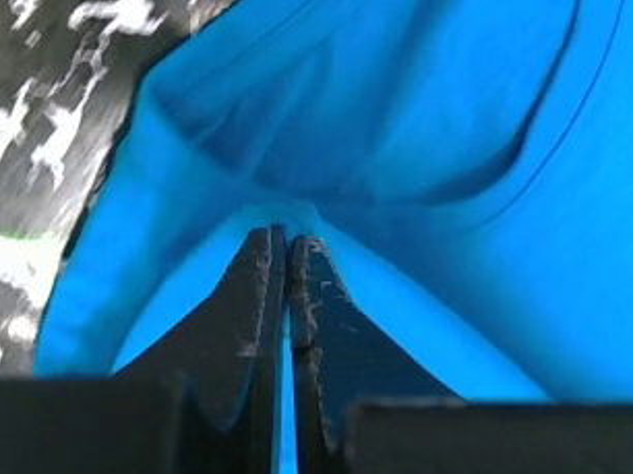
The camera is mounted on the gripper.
What distance separates the spot at 485,25 from the camera? Reply in plain English.
The spot at 485,25 sits 23.3 centimetres from the camera.
which one is more distant the spot at 261,203 or the spot at 567,179
Reply in plain English.
Looking at the spot at 261,203 and the spot at 567,179, the one further back is the spot at 567,179.
Tell which is farther away: the spot at 5,102 or the spot at 329,390. Reply in plain English.
Of the spot at 5,102 and the spot at 329,390, the one with the larger depth is the spot at 5,102.
Give me the range from the camera to the spot at 197,75. Reply in plain English.
The distance from the camera to the spot at 197,75 is 21.8 centimetres.
Distance between the spot at 567,179 and the spot at 485,25 please
Reply in plain English.
The vector from the spot at 567,179 to the spot at 485,25 has a length of 6.3 centimetres.
depth from camera for the spot at 164,147
Reply in plain English.
Seen from the camera, the spot at 164,147 lies at a depth of 21.3 centimetres.
